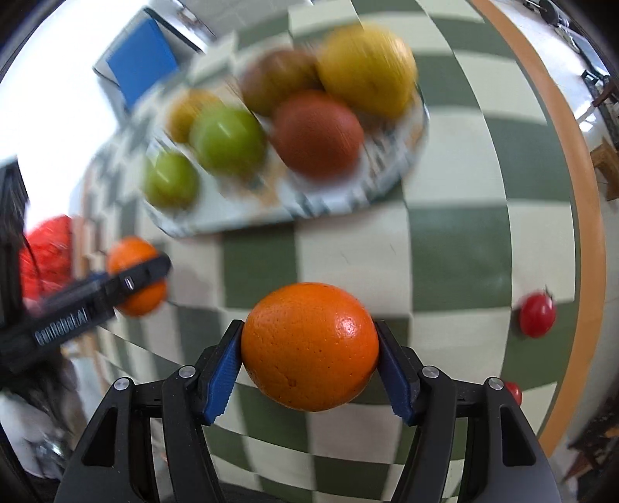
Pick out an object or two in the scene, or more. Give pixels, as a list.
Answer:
- cherry tomato (536, 315)

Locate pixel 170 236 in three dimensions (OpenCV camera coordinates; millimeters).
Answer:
(-149, -28, 228)

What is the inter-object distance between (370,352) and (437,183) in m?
0.118

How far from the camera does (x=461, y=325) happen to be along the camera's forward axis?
133 millimetres

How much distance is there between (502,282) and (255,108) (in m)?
0.208

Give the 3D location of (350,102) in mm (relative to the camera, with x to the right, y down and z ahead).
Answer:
(25, -93, 115)

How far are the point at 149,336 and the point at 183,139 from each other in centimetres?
24.2

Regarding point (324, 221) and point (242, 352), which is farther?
point (324, 221)

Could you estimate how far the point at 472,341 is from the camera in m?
0.129

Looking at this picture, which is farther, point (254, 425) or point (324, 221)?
point (254, 425)

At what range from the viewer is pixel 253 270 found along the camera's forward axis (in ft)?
0.618

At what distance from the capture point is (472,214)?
12.9cm

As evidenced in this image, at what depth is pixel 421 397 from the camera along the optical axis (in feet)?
0.220

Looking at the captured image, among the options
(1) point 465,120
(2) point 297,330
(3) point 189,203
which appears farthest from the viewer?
(3) point 189,203

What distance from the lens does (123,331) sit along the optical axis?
288mm

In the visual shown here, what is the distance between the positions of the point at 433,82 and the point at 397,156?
91 mm

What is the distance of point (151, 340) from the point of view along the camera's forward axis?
0.252 m

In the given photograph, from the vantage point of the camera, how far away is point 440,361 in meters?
0.138
